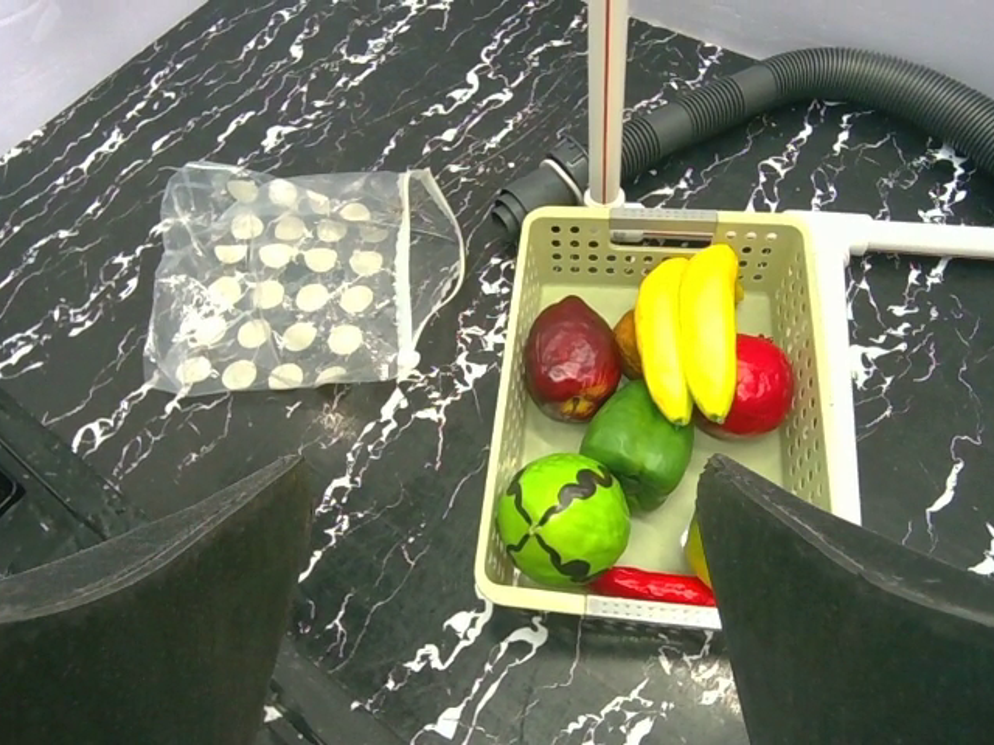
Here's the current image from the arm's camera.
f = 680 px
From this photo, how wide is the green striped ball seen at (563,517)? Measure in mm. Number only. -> 79
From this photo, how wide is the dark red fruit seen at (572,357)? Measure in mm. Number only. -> 73
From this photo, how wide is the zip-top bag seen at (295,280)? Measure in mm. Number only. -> 280
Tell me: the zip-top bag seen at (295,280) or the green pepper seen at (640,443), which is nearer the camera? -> green pepper
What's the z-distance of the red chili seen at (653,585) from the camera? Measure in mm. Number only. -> 430
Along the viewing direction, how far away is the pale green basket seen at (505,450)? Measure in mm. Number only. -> 448
